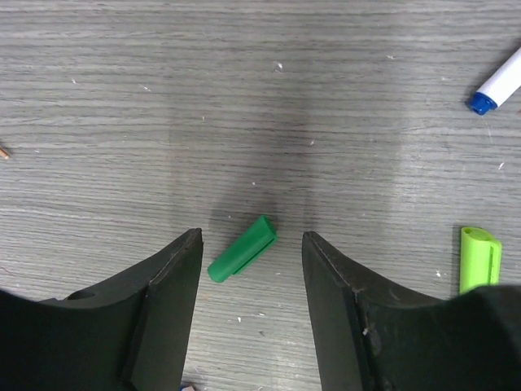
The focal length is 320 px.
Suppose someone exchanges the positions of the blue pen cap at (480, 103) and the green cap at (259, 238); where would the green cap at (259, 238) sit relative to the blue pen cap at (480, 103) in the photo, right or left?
right
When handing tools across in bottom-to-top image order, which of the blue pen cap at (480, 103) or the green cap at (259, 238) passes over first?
the green cap
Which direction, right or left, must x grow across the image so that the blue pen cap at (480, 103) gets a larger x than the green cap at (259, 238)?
right
